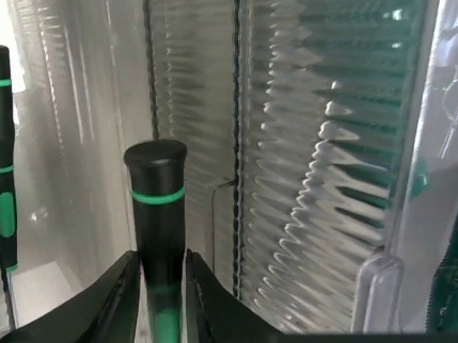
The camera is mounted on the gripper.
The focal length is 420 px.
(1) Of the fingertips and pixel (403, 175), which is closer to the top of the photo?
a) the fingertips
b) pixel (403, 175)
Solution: b
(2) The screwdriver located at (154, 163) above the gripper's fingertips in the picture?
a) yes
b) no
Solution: a
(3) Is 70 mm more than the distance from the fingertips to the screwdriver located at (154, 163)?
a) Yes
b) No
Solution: a
